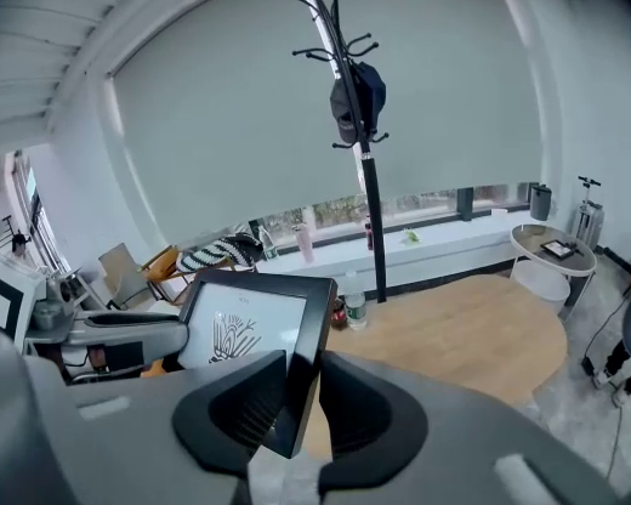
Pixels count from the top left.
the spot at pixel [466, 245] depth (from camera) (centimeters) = 110.1
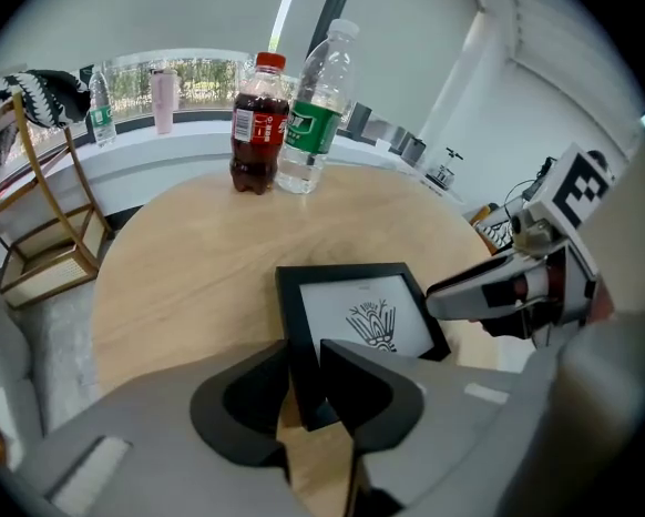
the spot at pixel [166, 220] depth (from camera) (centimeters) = 13.1
